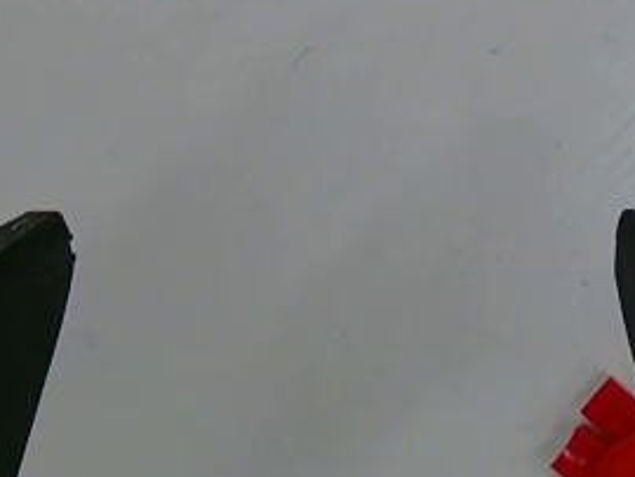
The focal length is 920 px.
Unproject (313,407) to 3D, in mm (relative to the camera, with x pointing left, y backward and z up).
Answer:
(1, -356, -63)

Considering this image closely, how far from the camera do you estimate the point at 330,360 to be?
0.35 meters

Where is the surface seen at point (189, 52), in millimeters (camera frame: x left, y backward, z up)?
(56, -401, 81)

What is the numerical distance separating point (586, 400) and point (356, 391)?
8.4cm

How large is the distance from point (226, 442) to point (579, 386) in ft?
0.45

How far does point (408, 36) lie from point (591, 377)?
0.477 ft

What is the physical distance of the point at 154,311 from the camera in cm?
39.2

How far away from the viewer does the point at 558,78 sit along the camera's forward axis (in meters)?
0.33

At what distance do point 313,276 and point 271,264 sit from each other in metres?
0.02

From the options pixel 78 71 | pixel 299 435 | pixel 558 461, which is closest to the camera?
pixel 558 461

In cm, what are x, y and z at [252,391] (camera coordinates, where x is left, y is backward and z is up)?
(2.5, -36.8, -5.8)

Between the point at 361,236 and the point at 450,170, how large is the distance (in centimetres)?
4.3

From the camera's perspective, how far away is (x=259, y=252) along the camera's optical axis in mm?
374

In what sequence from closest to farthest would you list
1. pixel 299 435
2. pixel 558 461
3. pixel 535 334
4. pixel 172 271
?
pixel 558 461
pixel 535 334
pixel 299 435
pixel 172 271

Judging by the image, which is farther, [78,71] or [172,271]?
[78,71]

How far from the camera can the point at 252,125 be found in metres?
0.38

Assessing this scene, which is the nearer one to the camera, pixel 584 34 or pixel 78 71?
pixel 584 34

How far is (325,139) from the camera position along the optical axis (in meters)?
0.37

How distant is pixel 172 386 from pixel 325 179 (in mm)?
104

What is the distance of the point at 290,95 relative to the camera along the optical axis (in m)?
0.38

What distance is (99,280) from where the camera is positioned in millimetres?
405

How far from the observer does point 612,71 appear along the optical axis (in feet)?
1.05

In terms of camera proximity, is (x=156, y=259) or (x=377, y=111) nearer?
(x=377, y=111)
